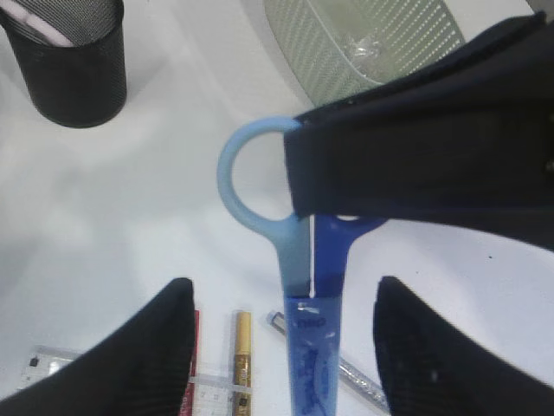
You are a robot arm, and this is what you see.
### Would the pen holder seen at (66, 42) have to move leftward in the picture to reach its centre?
no

### Is a rightward sweep from the image centre the one that risks meeting the pen holder seen at (66, 42)?
no

